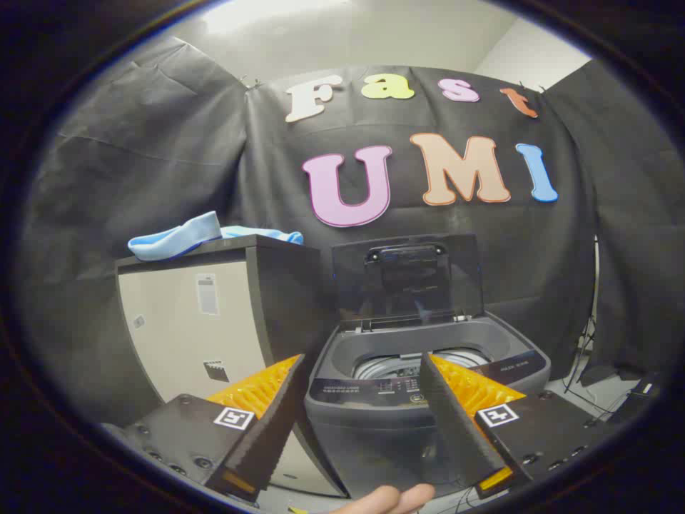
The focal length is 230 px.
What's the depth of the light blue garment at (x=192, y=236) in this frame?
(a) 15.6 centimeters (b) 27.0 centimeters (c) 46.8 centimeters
b

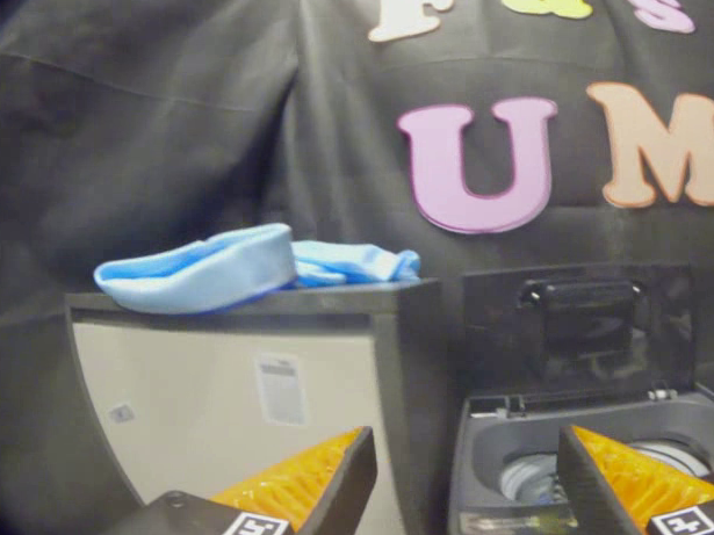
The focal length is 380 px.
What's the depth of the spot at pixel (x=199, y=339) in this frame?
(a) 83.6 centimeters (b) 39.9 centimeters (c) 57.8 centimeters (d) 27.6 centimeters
d

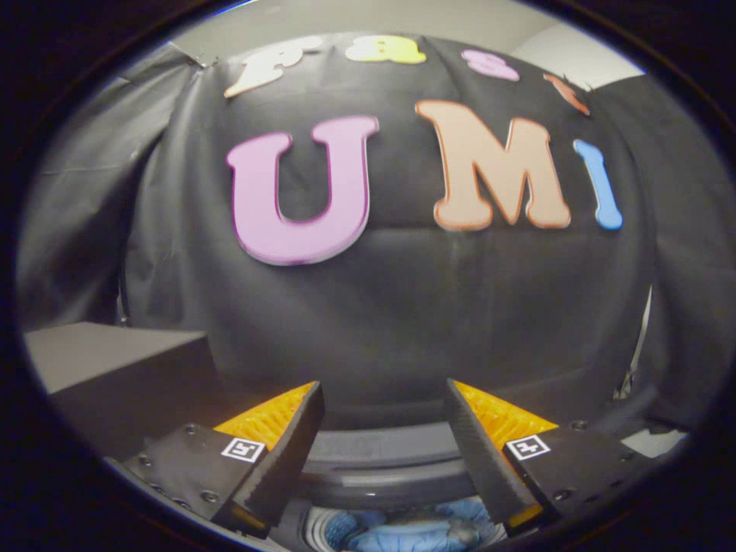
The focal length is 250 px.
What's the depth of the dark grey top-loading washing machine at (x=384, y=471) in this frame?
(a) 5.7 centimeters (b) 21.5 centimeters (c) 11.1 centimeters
b

